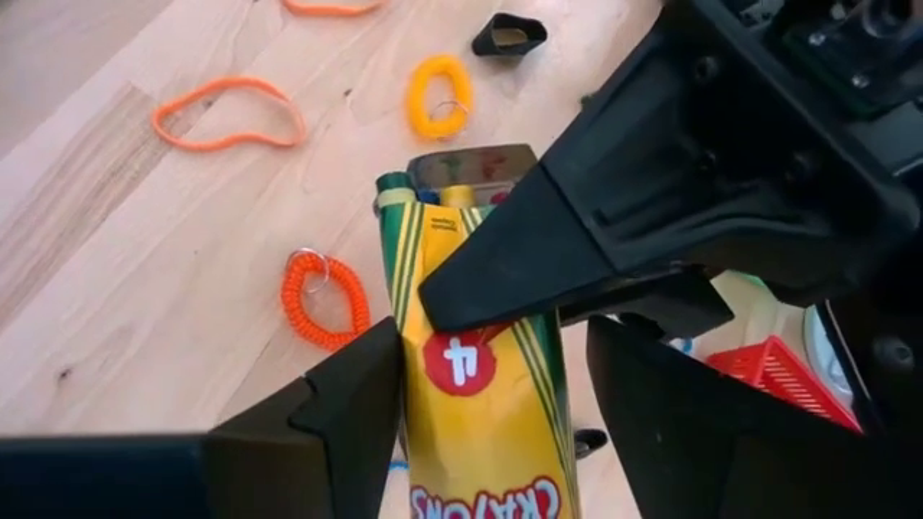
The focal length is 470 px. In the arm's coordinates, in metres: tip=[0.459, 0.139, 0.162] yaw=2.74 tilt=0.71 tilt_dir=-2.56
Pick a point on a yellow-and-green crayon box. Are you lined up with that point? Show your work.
Yellow-and-green crayon box: pixel (492, 463)
Where the gripper would land if it went straight down: (505, 337)
Error right in the image ≈ -0.009 m
Error up in the image ≈ -0.025 m
Image right, in the arm's axes = (cos(yaw), sin(yaw)) = (cos(2.74), sin(2.74)) = (-0.920, 0.391)
Image up, in the arm's axes = (-sin(yaw), cos(yaw)) = (-0.391, -0.920)
Move = error right × image right + error up × image up = -0.009 × (-0.920, 0.391) + (-0.025) × (-0.391, -0.920) = (0.018, 0.019) m
Goal = tip + move = (0.459, 0.139) + (0.018, 0.019) = (0.477, 0.158) m
Length of the move = √(0.018² + 0.019²) = 0.026 m
Lined up (within 0.02 m)? 0.026 ≥ 0.02, so no
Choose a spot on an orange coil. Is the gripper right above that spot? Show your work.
Orange coil: pixel (306, 264)
Where the gripper would land if it went straight down: (505, 337)
Error right in the image ≈ -0.026 m
Error up in the image ≈ 0.043 m
Image right, in the arm's axes = (cos(yaw), sin(yaw)) = (cos(2.74), sin(2.74)) = (-0.920, 0.391)
Image up, in the arm's axes = (-sin(yaw), cos(yaw)) = (-0.391, -0.920)
Move = error right × image right + error up × image up = -0.026 × (-0.920, 0.391) + 0.043 × (-0.391, -0.920) = (0.007, -0.050) m
Goal = tip + move = (0.459, 0.139) + (0.007, -0.050) = (0.466, 0.089) m
Length of the move = √(0.007² + (-0.050)²) = 0.050 m
Lined up (within 0.02 m)? 0.050 ≥ 0.02, so no
